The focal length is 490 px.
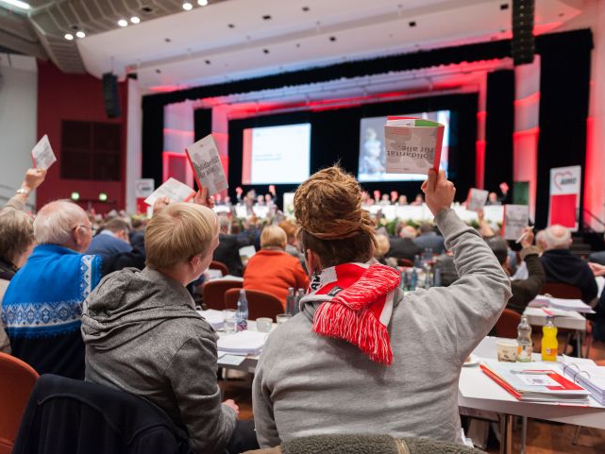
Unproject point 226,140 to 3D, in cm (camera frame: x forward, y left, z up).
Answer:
(1762, 277, 314)

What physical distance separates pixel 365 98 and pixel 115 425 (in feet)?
50.7

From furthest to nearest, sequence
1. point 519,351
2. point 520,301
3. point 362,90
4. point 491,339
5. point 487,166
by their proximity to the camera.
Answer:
point 362,90 → point 487,166 → point 520,301 → point 491,339 → point 519,351

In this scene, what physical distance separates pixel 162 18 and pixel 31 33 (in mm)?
3744

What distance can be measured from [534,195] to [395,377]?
1241 centimetres

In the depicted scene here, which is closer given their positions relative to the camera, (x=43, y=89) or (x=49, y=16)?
(x=49, y=16)

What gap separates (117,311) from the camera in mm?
1360

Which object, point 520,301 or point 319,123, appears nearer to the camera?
point 520,301

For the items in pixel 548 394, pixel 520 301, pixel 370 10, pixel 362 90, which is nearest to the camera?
pixel 548 394

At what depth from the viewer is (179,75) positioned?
13747 millimetres

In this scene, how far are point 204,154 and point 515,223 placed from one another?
3611 millimetres

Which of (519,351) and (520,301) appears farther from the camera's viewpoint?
(520,301)

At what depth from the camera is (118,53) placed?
1211cm

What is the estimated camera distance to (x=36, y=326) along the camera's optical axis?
1.77m

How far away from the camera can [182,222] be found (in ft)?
4.88

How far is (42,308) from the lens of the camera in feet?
5.82

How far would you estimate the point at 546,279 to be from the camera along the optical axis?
177 inches

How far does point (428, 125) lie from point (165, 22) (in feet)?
33.8

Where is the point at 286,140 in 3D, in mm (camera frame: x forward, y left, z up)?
(16116, 534, 2863)

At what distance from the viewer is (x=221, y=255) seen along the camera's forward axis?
5660mm

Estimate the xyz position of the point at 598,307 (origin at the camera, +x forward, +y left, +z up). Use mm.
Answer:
(4431, -2629, -712)

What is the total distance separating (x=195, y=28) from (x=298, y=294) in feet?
30.8

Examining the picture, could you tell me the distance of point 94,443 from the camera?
1199 millimetres
